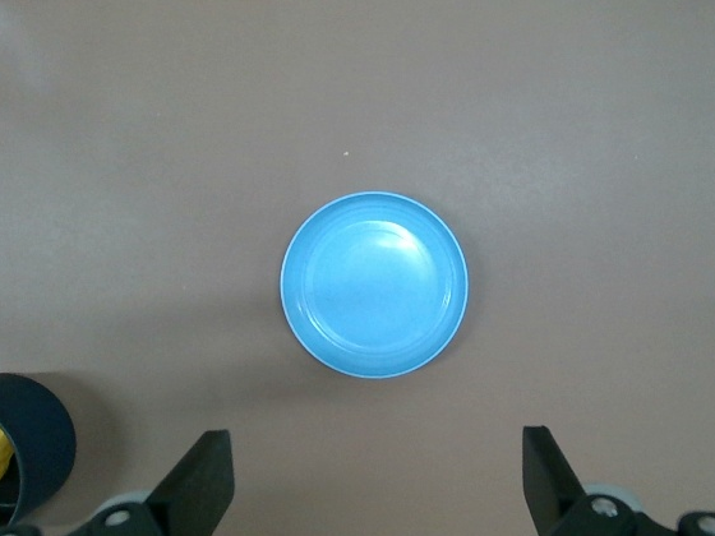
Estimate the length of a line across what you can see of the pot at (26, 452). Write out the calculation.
True size ~ 12.6 cm
Opposite edges: (37, 383), (37, 507)
Apparent size = 507 - 383 = 124 px
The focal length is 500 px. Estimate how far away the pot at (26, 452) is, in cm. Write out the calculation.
Depth = focal length * true size / apparent size = 500 * 12.6 / 124 = 50.8 cm
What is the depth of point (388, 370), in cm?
52.7
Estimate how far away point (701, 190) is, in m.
0.532
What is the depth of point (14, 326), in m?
0.546
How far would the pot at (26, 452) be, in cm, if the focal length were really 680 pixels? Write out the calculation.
Depth = focal length * true size / apparent size = 680 * 12.6 / 124 = 69.1 cm
